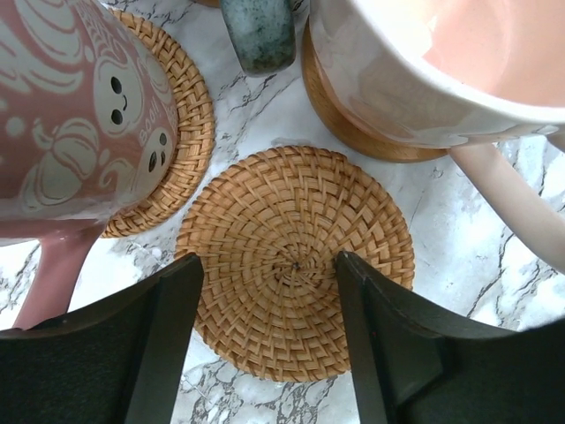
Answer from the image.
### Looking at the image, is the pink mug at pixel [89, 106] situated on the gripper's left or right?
Left

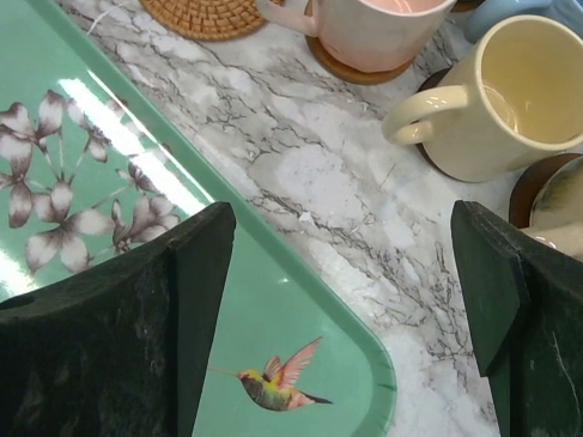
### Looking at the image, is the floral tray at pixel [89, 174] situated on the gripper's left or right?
Left

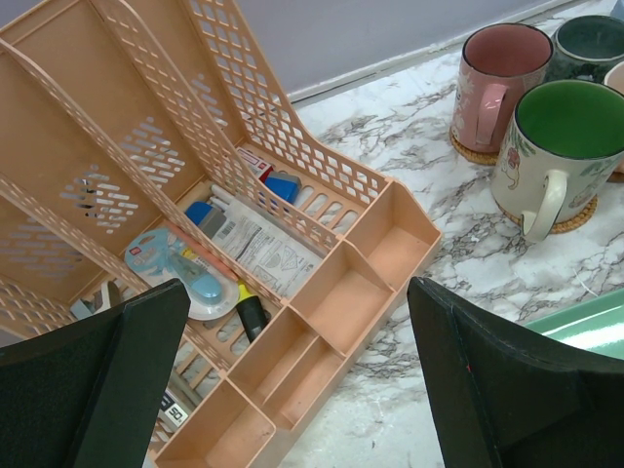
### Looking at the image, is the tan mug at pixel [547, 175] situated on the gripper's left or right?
Right

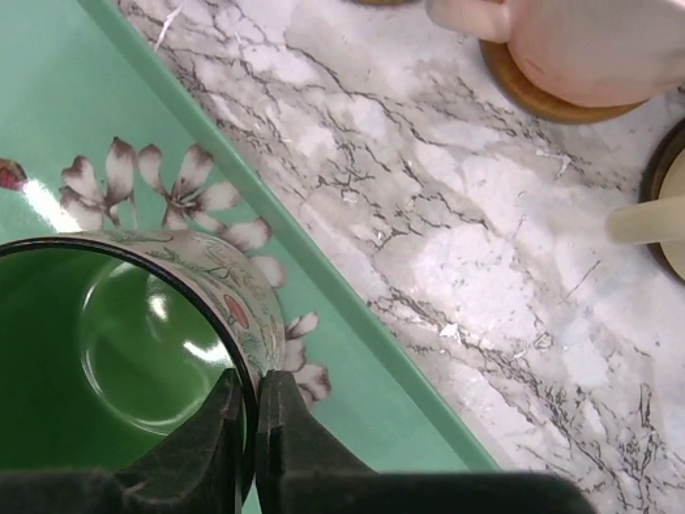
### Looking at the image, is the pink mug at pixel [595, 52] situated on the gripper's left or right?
Right

